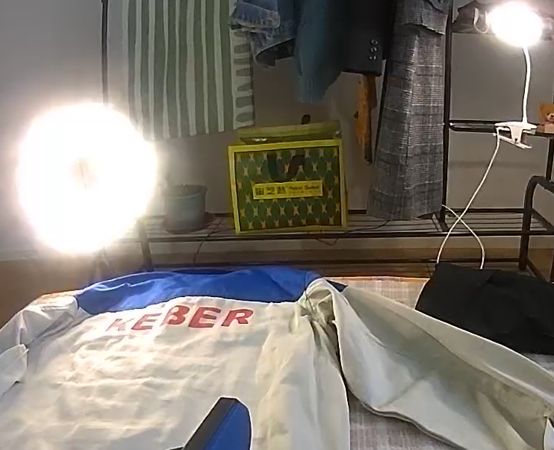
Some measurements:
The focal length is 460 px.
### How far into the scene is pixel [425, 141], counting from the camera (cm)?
116.5 cm.

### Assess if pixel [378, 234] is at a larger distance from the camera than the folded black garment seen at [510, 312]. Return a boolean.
True

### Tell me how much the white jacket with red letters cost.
Can't tell from the photo.

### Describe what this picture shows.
A white and blue garment with red lettering is spread out in front of a rack with hanging clothes, a green and yellow bag and bright lamps.

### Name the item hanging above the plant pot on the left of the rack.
A green and white striped cloth.

